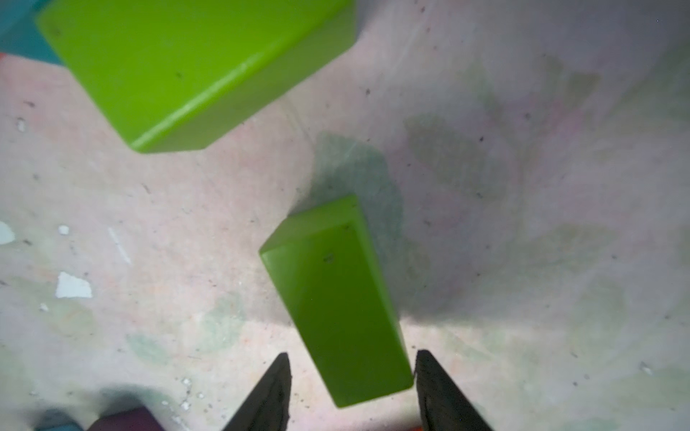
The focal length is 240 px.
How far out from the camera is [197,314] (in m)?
0.11

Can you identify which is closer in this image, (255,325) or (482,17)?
(482,17)

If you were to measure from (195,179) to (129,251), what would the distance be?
0.04 m

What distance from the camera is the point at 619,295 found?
0.349ft

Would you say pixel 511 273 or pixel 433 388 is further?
pixel 511 273

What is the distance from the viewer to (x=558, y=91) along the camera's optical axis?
3.19 inches

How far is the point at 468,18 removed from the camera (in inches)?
2.94

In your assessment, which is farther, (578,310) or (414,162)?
(578,310)

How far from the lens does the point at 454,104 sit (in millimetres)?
82

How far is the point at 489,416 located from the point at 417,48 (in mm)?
167

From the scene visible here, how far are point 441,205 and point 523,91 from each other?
0.04 meters

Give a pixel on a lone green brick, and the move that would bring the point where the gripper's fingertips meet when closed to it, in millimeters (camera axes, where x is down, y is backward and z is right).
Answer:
[336,298], offset (-29, 25, -3)

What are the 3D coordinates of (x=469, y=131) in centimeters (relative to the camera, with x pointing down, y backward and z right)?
(-2.9, -8.5, 4.3)

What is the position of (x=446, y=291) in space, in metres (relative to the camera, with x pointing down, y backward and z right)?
(0.029, -0.105, 0.043)

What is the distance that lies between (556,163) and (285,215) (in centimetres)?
10.2

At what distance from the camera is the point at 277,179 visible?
0.295 ft

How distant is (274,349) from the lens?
0.376 feet

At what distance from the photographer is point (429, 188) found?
0.09m
